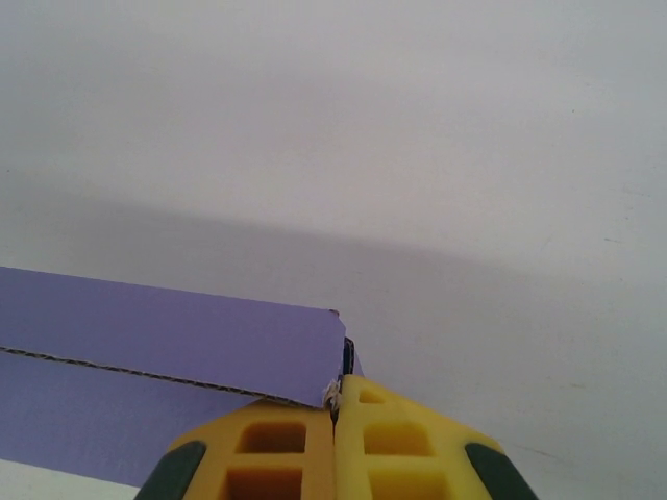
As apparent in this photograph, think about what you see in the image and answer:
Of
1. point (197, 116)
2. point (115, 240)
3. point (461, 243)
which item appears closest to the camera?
point (461, 243)

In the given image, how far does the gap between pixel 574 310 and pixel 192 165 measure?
237mm

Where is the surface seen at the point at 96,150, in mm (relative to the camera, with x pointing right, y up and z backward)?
(-165, 68, -278)

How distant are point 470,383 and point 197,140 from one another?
222 millimetres

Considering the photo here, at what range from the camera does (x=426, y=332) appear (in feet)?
0.677

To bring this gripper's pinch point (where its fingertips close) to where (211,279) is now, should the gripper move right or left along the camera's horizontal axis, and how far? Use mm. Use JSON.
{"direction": "left", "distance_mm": 72}

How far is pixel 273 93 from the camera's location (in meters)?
0.279

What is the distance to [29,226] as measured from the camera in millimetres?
260

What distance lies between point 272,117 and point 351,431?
24.0 centimetres

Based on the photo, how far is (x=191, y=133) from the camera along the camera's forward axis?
0.899ft

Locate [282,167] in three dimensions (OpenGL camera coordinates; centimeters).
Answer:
(-3.3, 5.1, -25.5)

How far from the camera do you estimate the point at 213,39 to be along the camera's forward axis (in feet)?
1.008

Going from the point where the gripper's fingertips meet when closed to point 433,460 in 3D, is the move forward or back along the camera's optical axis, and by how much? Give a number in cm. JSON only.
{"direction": "back", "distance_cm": 3.3}

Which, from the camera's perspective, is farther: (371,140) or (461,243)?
(371,140)

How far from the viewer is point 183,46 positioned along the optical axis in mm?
308

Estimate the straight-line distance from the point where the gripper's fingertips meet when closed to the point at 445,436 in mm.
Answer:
32

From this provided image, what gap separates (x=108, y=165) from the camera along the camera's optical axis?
272mm

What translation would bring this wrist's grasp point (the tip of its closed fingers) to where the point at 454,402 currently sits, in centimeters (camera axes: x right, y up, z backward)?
(5.6, -3.7, -9.9)

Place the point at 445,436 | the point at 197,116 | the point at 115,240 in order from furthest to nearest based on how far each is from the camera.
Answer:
the point at 197,116 > the point at 115,240 > the point at 445,436

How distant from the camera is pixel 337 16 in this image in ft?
0.988

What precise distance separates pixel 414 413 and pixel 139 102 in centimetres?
29.9

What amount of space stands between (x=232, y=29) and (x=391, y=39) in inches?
4.79

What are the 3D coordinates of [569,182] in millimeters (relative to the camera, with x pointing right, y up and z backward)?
(132, 38, -229)

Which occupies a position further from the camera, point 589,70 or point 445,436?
point 589,70

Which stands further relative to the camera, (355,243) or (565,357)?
(355,243)

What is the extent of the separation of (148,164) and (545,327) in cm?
25.6

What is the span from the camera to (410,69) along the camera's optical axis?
27.3cm
